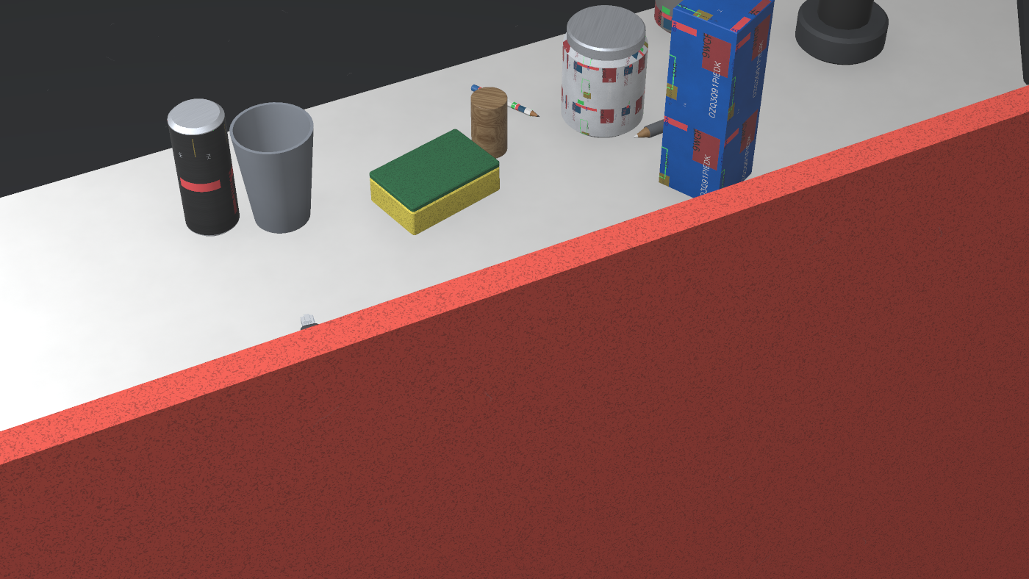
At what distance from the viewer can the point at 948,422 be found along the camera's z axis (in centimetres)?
113.2

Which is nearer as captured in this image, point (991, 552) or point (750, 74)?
point (991, 552)

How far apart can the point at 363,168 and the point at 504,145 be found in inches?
5.78

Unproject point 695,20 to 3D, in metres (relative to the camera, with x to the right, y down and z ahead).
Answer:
(0.167, -0.248, 1.521)

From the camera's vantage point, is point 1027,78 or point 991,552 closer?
point 991,552

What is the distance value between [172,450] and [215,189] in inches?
31.58

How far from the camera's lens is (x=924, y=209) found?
3.141ft

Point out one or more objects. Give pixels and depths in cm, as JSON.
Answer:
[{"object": "box", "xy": [714, 92], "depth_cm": 155.8}, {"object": "cylinder", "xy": [489, 120], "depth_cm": 166.5}]

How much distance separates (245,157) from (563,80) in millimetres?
357

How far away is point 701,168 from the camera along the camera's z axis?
162.6 centimetres

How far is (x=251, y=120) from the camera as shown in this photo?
1.589m

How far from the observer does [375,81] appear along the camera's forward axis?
10.257ft

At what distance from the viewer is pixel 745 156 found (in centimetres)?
165.1

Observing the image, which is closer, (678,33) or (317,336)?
(317,336)

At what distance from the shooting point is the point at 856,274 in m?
0.968

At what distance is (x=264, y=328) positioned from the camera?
152.2cm

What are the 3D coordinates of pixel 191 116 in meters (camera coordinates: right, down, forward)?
(-0.301, -0.161, 1.534)

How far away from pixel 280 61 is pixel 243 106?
153 mm
